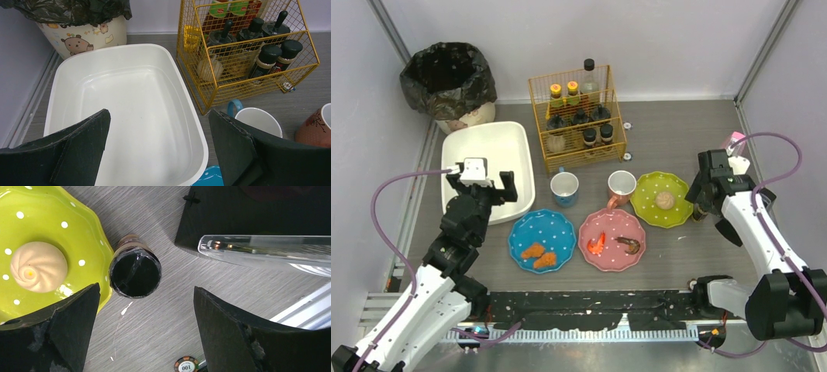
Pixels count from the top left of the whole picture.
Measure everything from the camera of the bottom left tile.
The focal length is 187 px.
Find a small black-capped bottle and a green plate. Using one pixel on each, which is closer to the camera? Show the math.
Small black-capped bottle: pixel (134, 273), depth ~ 13.9 cm
Green plate: pixel (18, 230), depth ~ 21.6 cm
Depths: 13.9 < 21.6
Answer: small black-capped bottle
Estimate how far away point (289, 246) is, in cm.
9.7
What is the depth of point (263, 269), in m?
0.266
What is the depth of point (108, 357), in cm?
28.6
